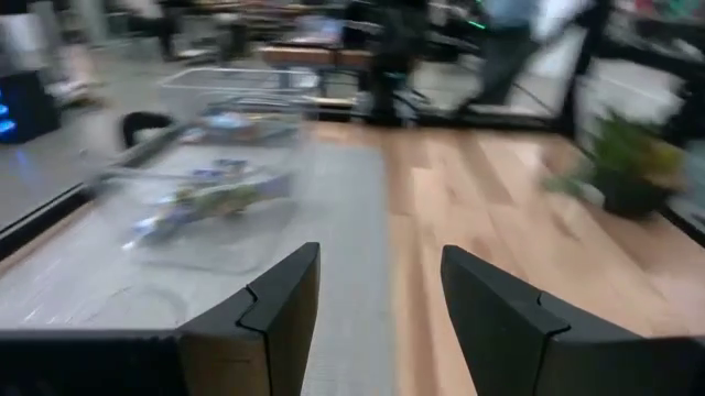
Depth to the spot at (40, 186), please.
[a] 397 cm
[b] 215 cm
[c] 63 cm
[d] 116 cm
b

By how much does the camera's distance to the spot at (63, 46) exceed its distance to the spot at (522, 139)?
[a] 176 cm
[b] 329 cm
b

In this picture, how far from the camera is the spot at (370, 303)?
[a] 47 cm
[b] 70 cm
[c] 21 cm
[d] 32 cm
d

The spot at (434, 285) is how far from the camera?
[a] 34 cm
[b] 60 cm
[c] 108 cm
a

